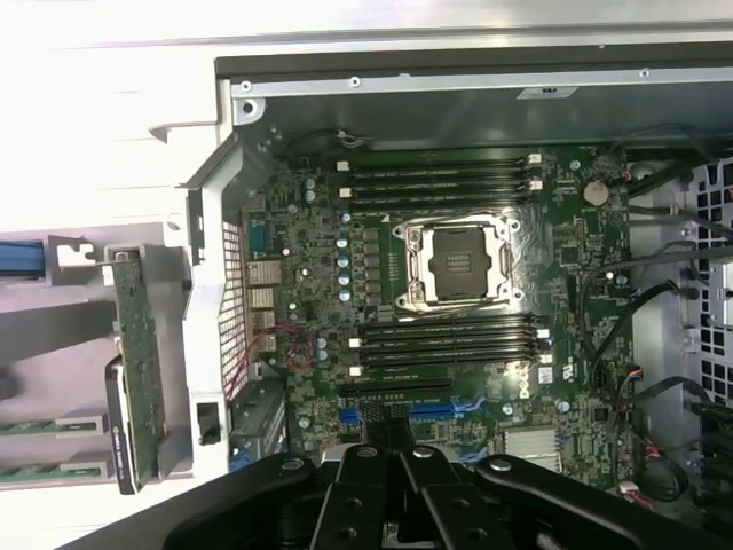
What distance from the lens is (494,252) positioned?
356 millimetres

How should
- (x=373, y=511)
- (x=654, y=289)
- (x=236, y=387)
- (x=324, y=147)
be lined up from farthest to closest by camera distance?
(x=654, y=289)
(x=324, y=147)
(x=236, y=387)
(x=373, y=511)

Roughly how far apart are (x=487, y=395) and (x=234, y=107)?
283mm

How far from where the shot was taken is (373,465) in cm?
10.0

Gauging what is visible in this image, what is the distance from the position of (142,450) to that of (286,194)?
21.2 cm

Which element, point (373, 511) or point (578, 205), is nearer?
point (373, 511)

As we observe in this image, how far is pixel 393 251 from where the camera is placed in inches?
14.06

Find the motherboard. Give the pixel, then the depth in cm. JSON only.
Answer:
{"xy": [309, 262], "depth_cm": 35.6}

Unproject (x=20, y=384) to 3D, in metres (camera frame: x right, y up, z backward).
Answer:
(-0.282, -0.085, -0.364)

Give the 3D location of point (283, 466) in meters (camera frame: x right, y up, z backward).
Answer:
(-0.018, -0.041, -0.098)

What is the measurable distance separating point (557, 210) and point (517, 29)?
154 millimetres

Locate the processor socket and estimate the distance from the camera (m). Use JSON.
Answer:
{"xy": [455, 262], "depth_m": 0.357}

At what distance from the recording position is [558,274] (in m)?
0.363

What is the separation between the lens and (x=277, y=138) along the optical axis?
291mm

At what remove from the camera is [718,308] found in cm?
34.2

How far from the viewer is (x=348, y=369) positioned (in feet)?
1.175

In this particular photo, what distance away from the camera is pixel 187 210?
22.0 centimetres

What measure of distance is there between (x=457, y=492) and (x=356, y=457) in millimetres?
26

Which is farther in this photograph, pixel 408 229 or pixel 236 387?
pixel 408 229
